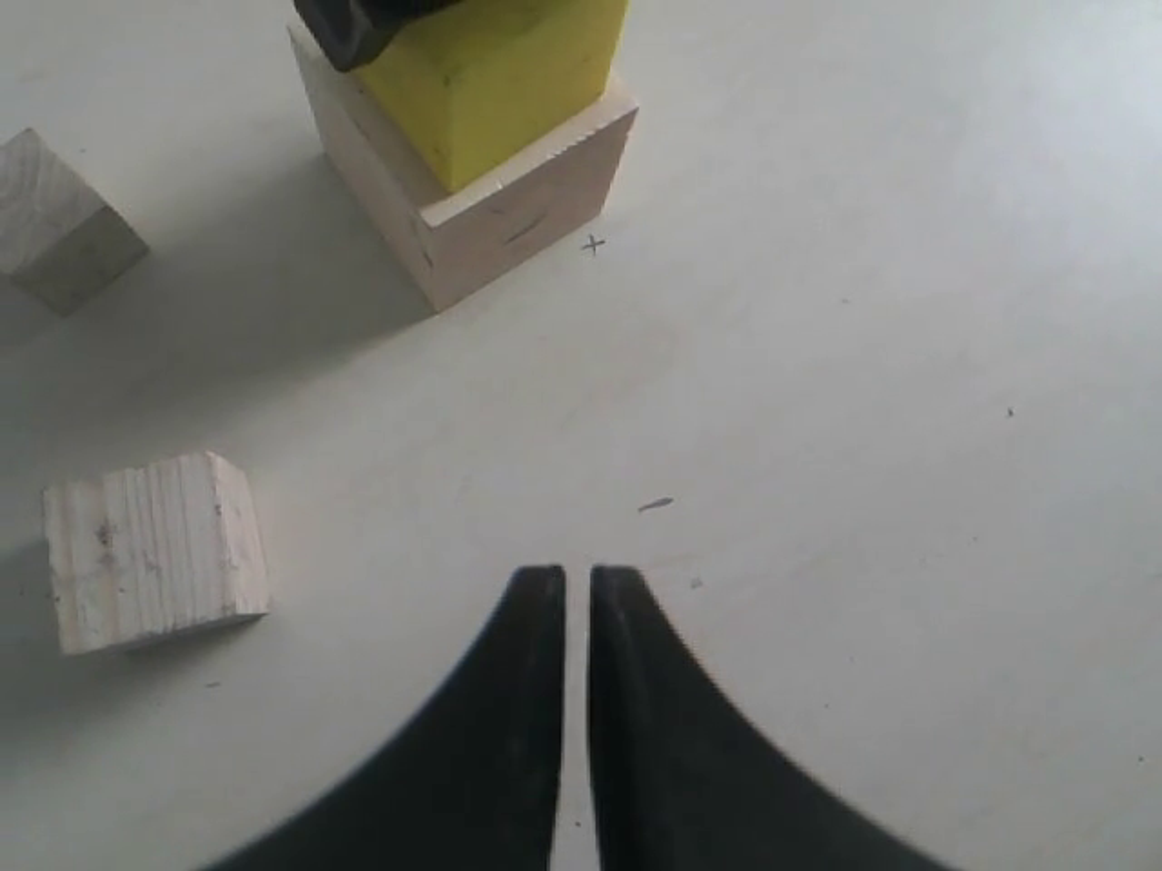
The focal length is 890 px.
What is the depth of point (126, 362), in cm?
32.2
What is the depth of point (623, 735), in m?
0.081
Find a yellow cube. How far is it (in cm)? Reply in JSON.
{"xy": [478, 77], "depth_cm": 22.0}
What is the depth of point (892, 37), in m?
0.396
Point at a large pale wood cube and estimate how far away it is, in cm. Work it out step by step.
Position in the image: (155, 545)
Edge pixels: (133, 469), (170, 636)
Apparent size = √((170 - 133)² + (636 - 469)²) = 171 px
Real size ≈ 5.0 cm
Depth = focal length · real size / apparent size = 890 · 5.0 / 171 = 26.0 cm
